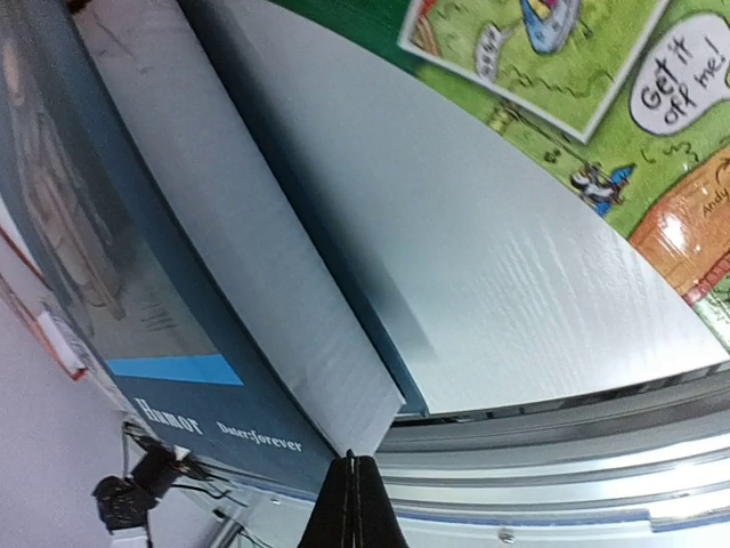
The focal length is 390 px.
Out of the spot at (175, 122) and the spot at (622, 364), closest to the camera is the spot at (175, 122).
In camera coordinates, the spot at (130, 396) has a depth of 191 millimetres.
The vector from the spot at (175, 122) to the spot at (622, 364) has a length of 150 millimetres.
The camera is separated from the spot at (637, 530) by 139 millimetres.
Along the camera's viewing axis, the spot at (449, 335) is 134 millimetres out.
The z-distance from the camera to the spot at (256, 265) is 95 millimetres.
